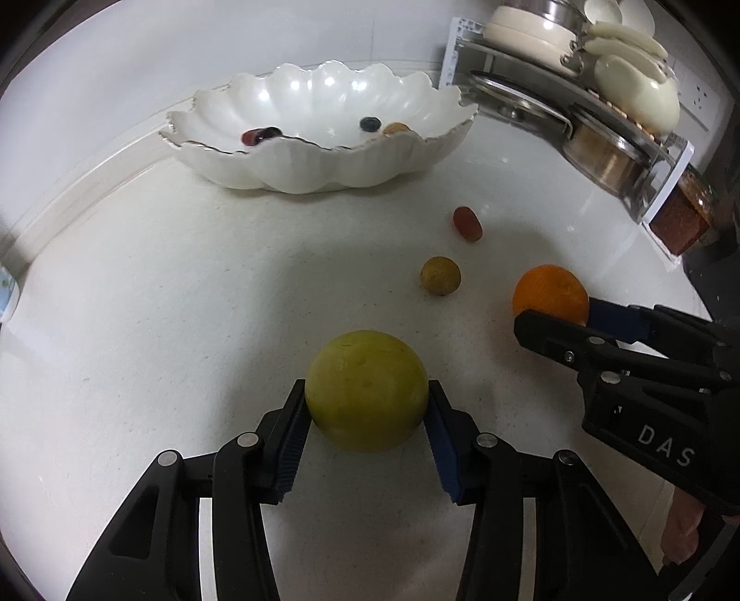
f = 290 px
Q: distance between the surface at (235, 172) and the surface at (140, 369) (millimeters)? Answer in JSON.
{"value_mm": 134}
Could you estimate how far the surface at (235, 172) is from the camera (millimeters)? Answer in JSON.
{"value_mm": 149}
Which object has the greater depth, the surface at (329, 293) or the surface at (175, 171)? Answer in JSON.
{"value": "surface at (175, 171)"}
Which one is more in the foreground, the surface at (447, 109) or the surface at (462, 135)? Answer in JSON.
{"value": "surface at (462, 135)"}
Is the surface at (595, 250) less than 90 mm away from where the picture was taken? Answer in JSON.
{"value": false}
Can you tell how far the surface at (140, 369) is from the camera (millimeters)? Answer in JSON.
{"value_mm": 128}
